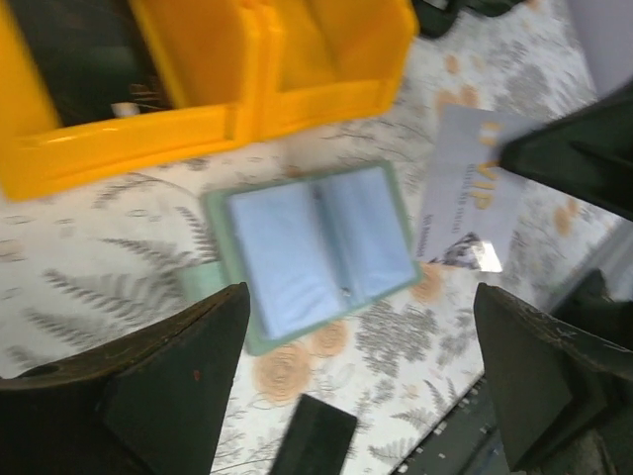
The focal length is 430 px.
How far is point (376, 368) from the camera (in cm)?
32.1
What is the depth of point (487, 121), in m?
0.21
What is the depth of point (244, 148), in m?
0.28
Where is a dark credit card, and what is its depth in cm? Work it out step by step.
Pixel: (83, 39)
Edge pixels: (41, 74), (140, 32)
Span in pixels = sqrt((140 - 41)^2 + (74 - 32)^2) = 108 px
Actual span: about 5.8 cm
Distance = focal length * actual span / span in pixels = 430 * 5.8 / 108 = 23.1 cm
